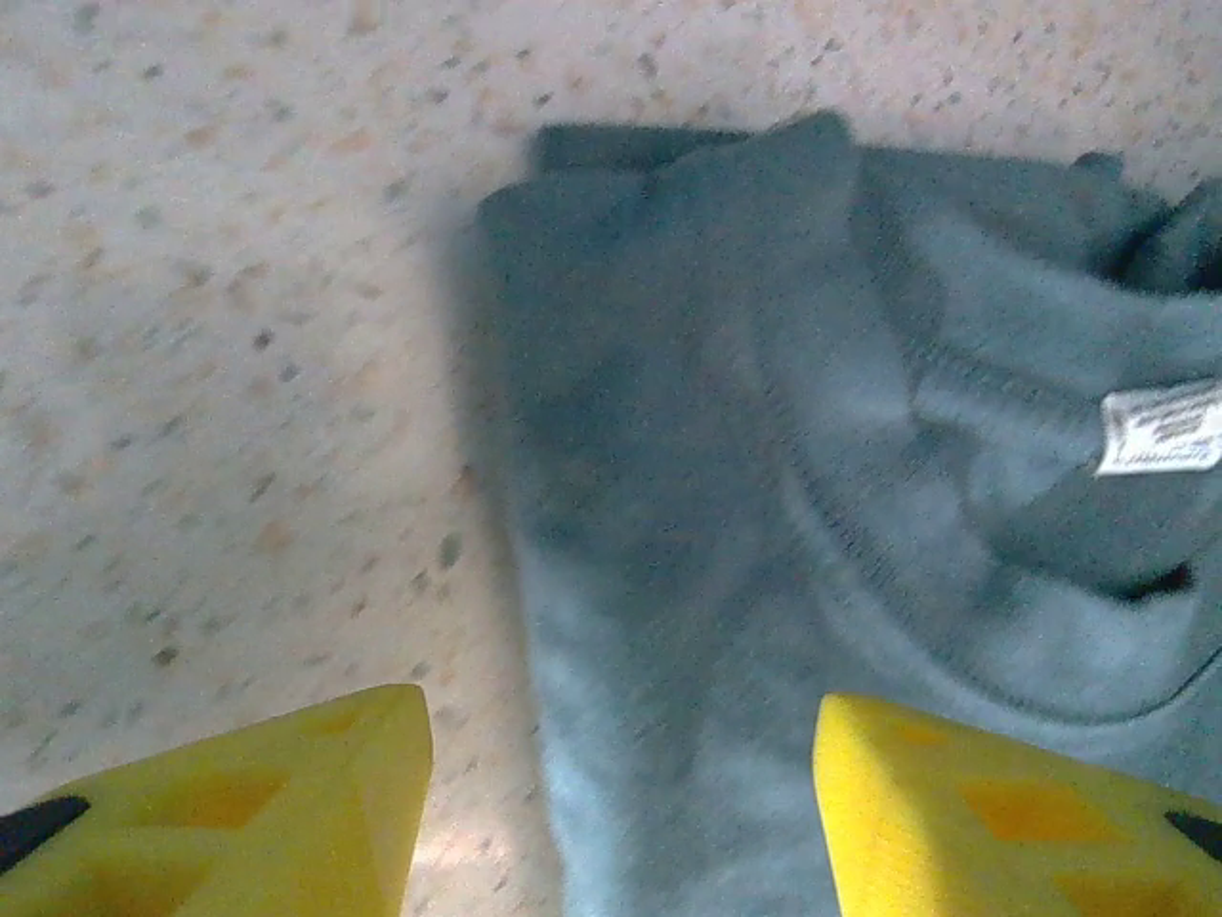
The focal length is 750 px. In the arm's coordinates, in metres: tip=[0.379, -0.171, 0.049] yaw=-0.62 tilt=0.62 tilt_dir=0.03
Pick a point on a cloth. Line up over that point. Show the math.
Cloth: at (812, 362)
Spot straight below the gripper: (544, 664)
Error right in the picture ≈ 0.041 m
Error up in the picture ≈ 0.045 m
Picture right, in the arm's axes = (cos(yaw), sin(yaw)) = (cos(-0.62), sin(-0.62)) = (0.814, -0.581)
Picture up, in the arm's axes = (-sin(yaw), cos(yaw)) = (0.581, 0.814)
Move = error right × picture right + error up × picture up = 0.041 × (0.814, -0.581) + 0.045 × (0.581, 0.814) = (0.060, 0.013) m
Target = tip + move = (0.379, -0.171) + (0.060, 0.013) = (0.439, -0.158) m
Length of the move = √(0.060² + 0.013²) = 0.061 m
Lined up already (within 0.02 m)? 0.061 ≥ 0.02, so no
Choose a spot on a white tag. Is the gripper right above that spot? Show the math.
White tag: at (1156, 428)
Spot straight below the gripper: (544, 664)
Error right in the picture ≈ 0.110 m
Error up in the picture ≈ 0.033 m
Picture right, in the arm's axes = (cos(yaw), sin(yaw)) = (cos(-0.62), sin(-0.62)) = (0.814, -0.581)
Picture up, in the arm's axes = (-sin(yaw), cos(yaw)) = (0.581, 0.814)
Move = error right × picture right + error up × picture up = 0.110 × (0.814, -0.581) + 0.033 × (0.581, 0.814) = (0.109, -0.037) m
Target = tip + move = (0.379, -0.171) + (0.109, -0.037) = (0.488, -0.208) m
Length of the move = √(0.109² + (-0.037)²) = 0.115 m
Lined up (within 0.02 m)? 0.115 ≥ 0.02, so no
